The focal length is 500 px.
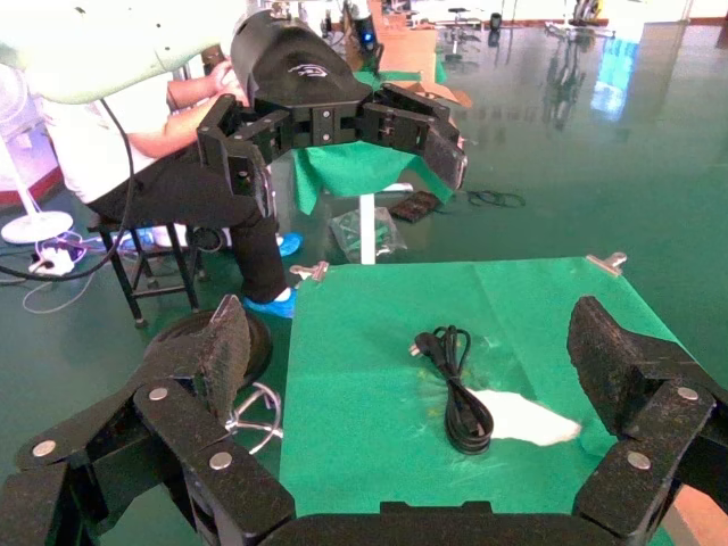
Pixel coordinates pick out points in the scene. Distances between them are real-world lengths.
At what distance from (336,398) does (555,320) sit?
387mm

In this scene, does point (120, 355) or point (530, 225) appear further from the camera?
point (530, 225)

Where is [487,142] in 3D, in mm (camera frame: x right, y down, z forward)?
(847, -895, 3398)

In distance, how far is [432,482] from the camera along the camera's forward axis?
55.8 cm

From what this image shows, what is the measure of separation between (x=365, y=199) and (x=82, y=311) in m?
1.26

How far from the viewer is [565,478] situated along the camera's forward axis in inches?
22.06

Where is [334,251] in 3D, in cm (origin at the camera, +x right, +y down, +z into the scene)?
(-13.9, -10.1, 239.7)

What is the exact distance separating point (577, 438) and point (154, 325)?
175.1cm

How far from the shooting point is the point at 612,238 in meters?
2.39

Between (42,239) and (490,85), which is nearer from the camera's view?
(42,239)

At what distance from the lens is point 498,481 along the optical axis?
0.56 meters

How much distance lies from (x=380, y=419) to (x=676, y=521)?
0.34 metres

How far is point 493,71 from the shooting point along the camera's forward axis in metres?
4.87

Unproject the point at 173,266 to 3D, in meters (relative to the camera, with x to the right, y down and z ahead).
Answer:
(-0.876, -0.029, 2.296)

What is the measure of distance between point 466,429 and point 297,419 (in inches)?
8.47

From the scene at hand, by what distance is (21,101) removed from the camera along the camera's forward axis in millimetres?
2408

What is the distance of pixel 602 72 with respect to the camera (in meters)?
4.79

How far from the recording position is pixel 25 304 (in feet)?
6.92

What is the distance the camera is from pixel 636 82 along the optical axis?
449.7cm

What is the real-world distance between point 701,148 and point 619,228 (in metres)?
1.40

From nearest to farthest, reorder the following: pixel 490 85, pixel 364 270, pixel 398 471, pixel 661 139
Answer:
pixel 398 471
pixel 364 270
pixel 661 139
pixel 490 85

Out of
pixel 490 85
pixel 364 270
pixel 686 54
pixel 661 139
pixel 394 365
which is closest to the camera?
pixel 394 365

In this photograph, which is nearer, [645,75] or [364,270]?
[364,270]
